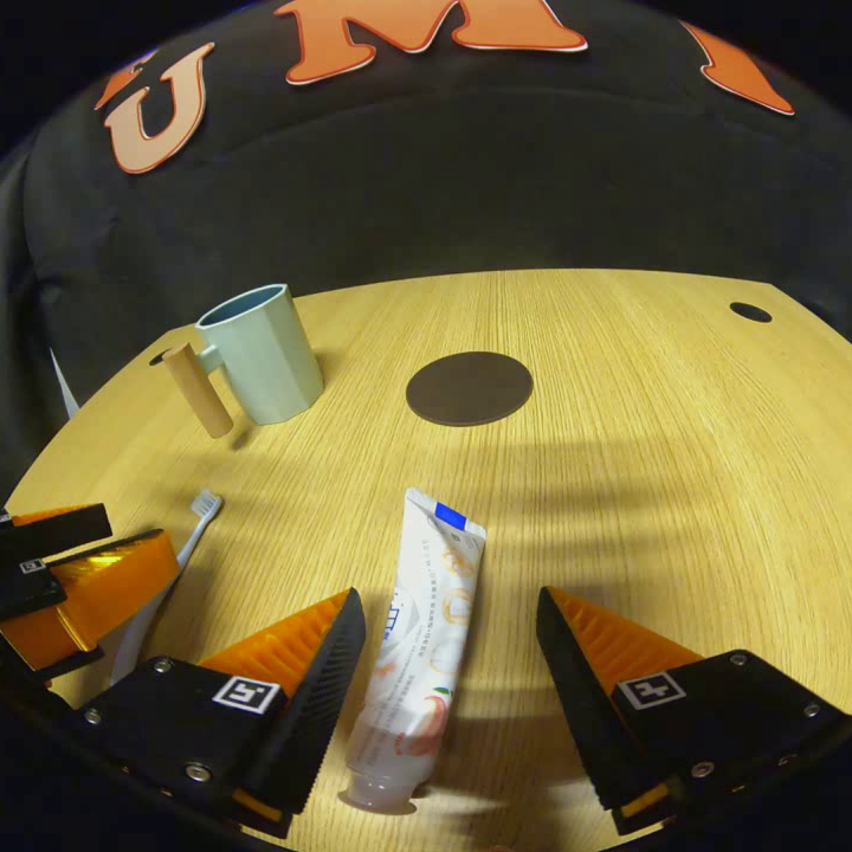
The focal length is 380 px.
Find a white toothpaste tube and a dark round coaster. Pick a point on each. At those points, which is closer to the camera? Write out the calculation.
White toothpaste tube: at (411, 688), depth ≈ 10.5 cm
Dark round coaster: at (469, 388), depth ≈ 26.3 cm
Comparison: 10.5 < 26.3
Closer: white toothpaste tube
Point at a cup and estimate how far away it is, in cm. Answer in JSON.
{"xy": [253, 335], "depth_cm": 22.2}
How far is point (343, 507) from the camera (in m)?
0.204
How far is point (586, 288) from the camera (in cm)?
38.2
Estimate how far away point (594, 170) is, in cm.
30.8
